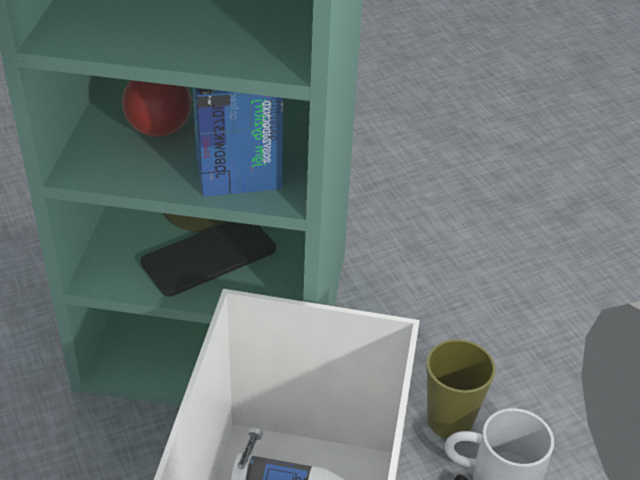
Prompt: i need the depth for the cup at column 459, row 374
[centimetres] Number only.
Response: 117.8

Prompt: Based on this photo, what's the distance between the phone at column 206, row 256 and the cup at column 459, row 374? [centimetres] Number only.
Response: 32.2

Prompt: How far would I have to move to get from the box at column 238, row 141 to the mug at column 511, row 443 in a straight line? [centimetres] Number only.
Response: 47.7

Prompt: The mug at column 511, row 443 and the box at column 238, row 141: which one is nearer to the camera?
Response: box

